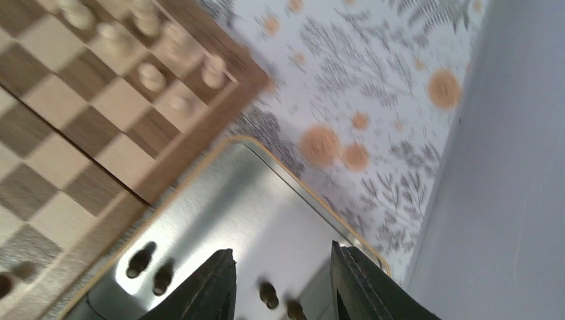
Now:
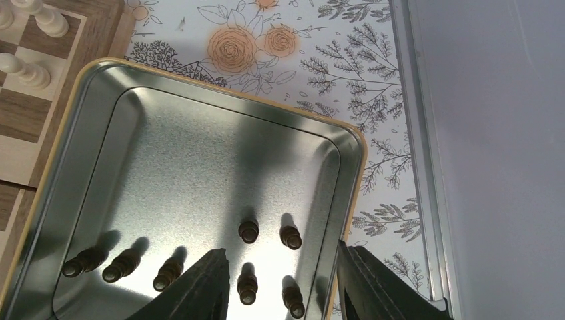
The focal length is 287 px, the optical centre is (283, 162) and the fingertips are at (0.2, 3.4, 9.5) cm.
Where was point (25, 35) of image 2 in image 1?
[190, 75]
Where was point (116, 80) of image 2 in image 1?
[246, 151]
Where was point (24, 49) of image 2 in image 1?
[183, 84]
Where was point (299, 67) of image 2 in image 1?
[358, 182]
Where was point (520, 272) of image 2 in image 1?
out of view
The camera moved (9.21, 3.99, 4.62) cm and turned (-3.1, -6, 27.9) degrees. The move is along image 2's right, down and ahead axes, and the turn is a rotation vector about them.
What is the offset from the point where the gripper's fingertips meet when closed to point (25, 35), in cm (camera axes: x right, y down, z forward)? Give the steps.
Match in image 1: (190, 75)
Lens distortion: small
Without the rotation = (190, 75) rotated by (3.1, 6, -27.9) degrees = (188, 108)
Disparity in x = 188 − 25 = 163 px
Pixels from centre = 188 − 283 = -95 px
Depth = (focal length × move right − pixels from centre × move ahead) / disparity = (287 × 9.21 − (-95) × 4.62) / 163 = (2643.27 − (-438.9)) / 163 = 3082.17 / 163 = 18.9 cm
Right of the camera ≈ -17.2 cm
Down from the camera ≈ -8.4 cm
From the fingertips = (right, down, depth) − fingertips = (-17.2, -8.4, 18.9) − (0.2, 3.4, 9.5) = (-17.4, -11.8, 9.4) cm
Would the fingertips close on that exact spot? no
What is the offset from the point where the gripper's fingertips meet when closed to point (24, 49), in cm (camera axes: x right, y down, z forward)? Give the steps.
Match in image 1: (183, 84)
Lens distortion: small
Without the rotation = (183, 84) rotated by (3.1, 6, -27.9) degrees = (186, 119)
Disparity in x = 186 − 24 = 162 px
Pixels from centre = 186 − 283 = -97 px
Depth = (focal length × move right − pixels from centre × move ahead) / disparity = (287 × 9.21 − (-97) × 4.62) / 162 = (2643.27 − (-448.14)) / 162 = 3091.41 / 162 = 19.1 cm
Right of the camera ≈ -17.5 cm
Down from the camera ≈ -7.6 cm
From the fingertips = (right, down, depth) − fingertips = (-17.5, -7.6, 19.1) − (0.2, 3.4, 9.5) = (-17.7, -11.0, 9.6) cm
Would the fingertips close on that exact spot? no
